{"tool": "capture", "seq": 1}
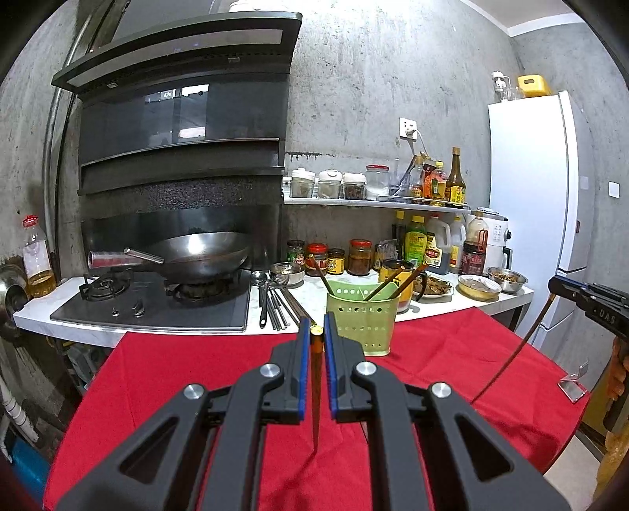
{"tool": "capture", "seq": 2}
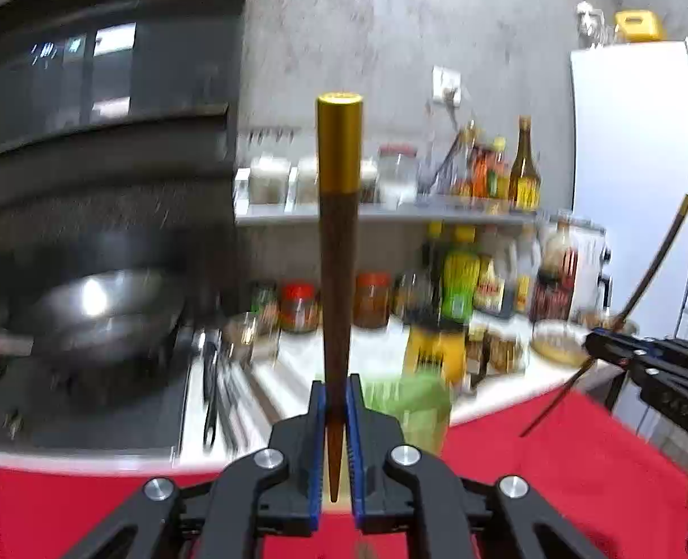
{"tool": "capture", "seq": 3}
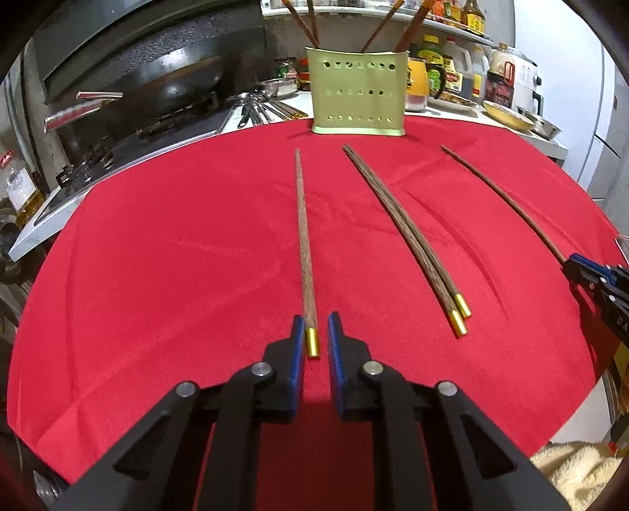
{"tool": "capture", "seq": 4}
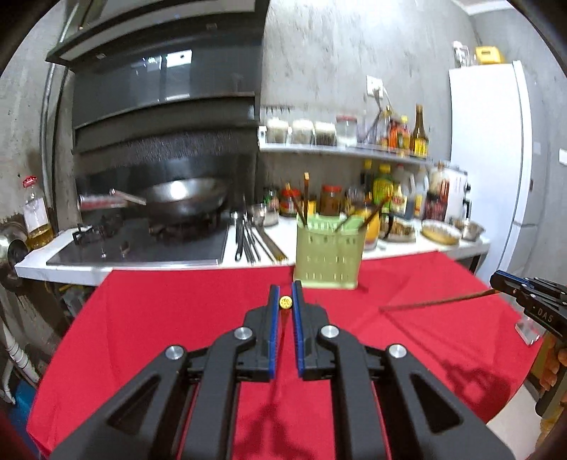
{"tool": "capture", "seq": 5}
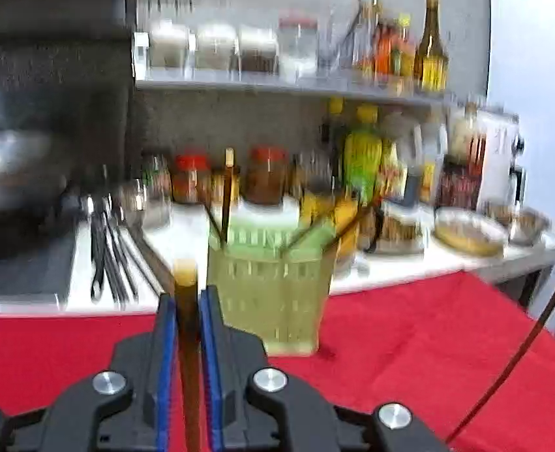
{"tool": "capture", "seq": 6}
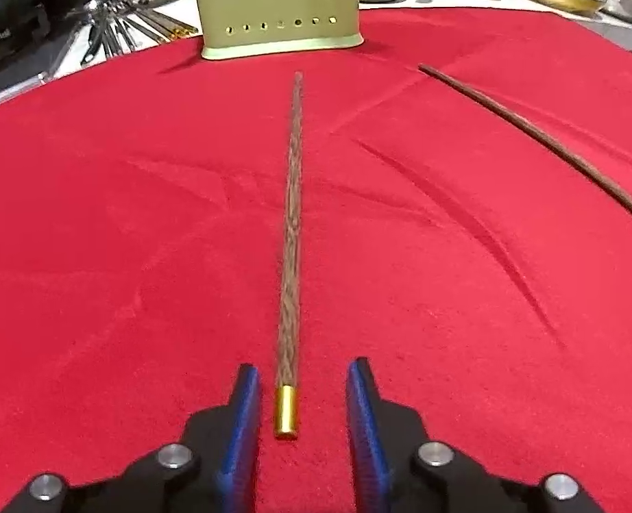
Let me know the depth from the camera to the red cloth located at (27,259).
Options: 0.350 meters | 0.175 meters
0.175 meters
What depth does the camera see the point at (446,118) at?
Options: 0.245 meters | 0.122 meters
0.245 meters
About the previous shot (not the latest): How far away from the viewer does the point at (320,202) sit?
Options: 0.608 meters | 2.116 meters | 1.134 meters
0.608 meters
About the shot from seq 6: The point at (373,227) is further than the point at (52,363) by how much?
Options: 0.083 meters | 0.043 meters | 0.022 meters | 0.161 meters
0.043 meters
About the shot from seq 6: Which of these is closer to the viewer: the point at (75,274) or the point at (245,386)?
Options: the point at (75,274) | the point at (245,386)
the point at (245,386)
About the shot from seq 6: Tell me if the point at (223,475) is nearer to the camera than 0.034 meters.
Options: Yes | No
No
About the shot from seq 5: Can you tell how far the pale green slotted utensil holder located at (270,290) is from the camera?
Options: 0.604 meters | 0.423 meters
0.423 meters
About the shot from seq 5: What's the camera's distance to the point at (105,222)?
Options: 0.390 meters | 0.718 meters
0.718 meters
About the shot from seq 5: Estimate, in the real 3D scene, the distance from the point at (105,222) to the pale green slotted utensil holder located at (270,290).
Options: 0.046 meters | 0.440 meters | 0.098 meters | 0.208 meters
0.440 meters
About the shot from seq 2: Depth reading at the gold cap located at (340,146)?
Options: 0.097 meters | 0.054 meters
0.054 meters
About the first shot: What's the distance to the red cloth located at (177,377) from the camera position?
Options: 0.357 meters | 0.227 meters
0.357 meters
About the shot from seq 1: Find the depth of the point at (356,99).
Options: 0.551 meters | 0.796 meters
0.796 meters
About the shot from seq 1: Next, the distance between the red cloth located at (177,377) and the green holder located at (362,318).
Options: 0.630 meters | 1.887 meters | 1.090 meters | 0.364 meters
0.364 meters
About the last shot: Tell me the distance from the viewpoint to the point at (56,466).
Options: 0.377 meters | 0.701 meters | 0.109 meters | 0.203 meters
0.109 meters
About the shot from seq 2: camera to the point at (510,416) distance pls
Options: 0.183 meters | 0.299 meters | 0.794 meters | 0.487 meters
0.487 meters
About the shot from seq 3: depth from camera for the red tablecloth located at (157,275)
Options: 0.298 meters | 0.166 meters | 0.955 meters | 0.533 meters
0.166 meters
